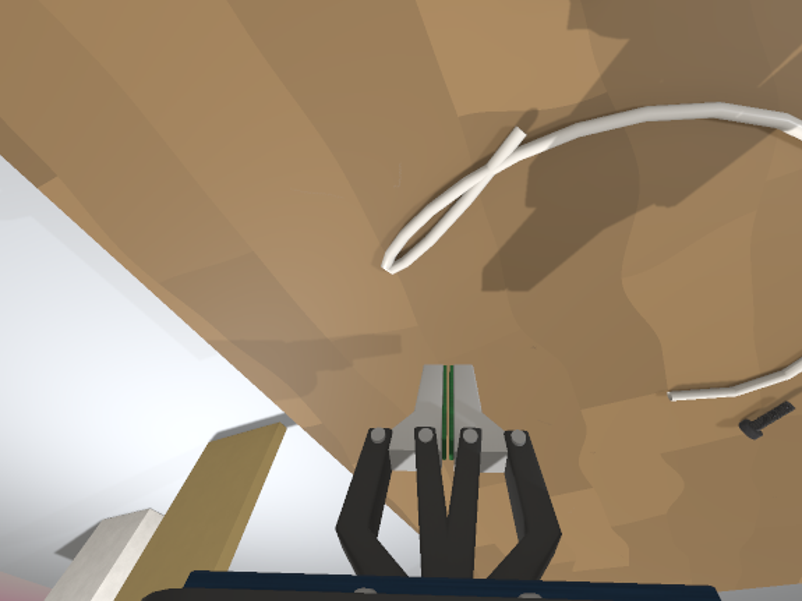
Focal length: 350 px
Relative to the gripper, how far over to the left or right is the bolt at (765, 420) (inches)?
right by 6.5 in
Quick check: fingertips to the spot at (247, 23), along the approach axis, how far (inches)?
around 0.8 in
Quick one: fingertip distance to the spot at (137, 11) (inches)?
around 6.0 in
How should I move, left or right, to get my gripper in line with the spot at (407, 137)?
left
how much to move the arm left or right and up or down so it lines up with the spot at (247, 23)
Give it in inches.
left by 2.3 in; up by 4.7 in
How far ahead of your fingertips is the bolt at (765, 420), counting only the way the gripper faces (inches)?
around 0.8 in
What's the camera's distance to the spot at (407, 137) (inches)?
around 4.5 in
